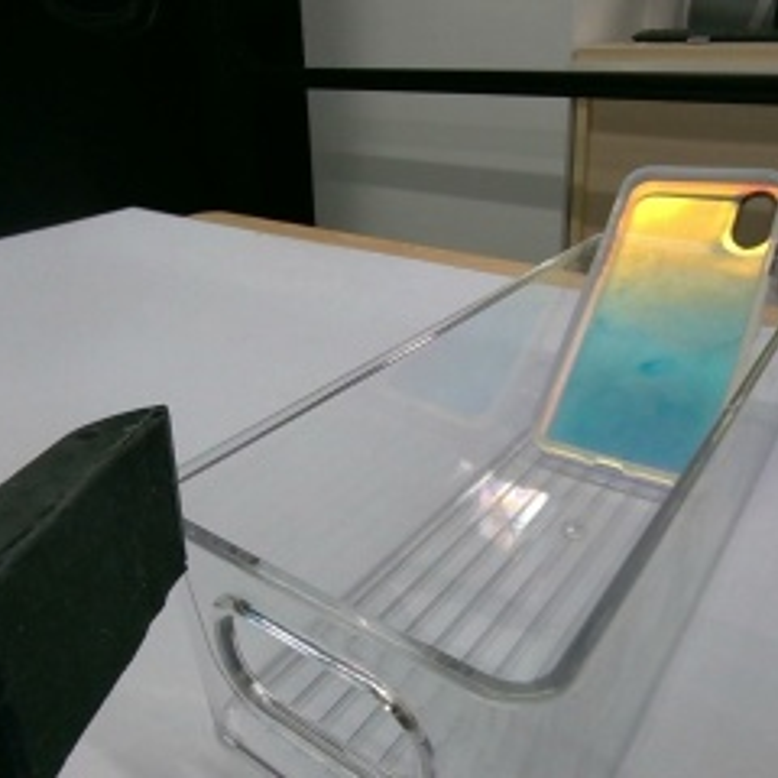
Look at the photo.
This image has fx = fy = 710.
If the phone were knocked straight sideways toward the farther of the photo's left and right edges, which edge would it head for, right or left?
left
Which way must the camera pan, left or right, for the phone to arrive at the middle of the frame?
right
